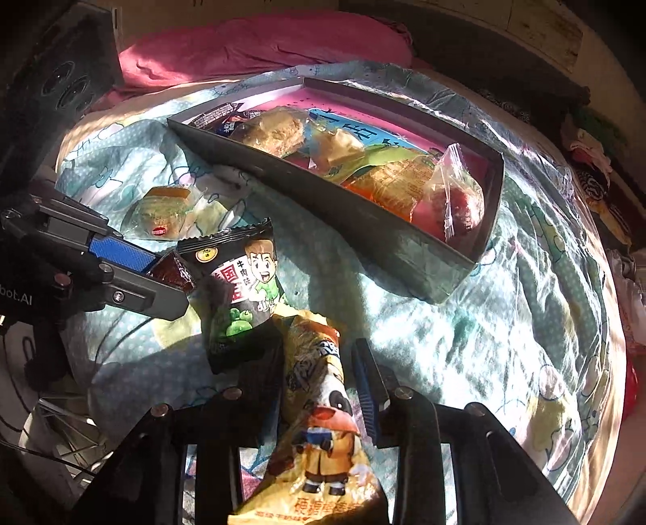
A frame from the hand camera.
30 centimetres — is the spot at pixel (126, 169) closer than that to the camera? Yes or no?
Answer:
yes
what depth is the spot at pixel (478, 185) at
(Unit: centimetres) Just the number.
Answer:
12.7
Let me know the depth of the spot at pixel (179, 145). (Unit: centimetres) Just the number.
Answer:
17.5
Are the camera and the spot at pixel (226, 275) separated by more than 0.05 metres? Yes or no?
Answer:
yes
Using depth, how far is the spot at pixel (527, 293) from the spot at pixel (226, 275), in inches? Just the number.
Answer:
8.1
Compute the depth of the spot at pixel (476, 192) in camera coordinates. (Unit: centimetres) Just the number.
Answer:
12.2
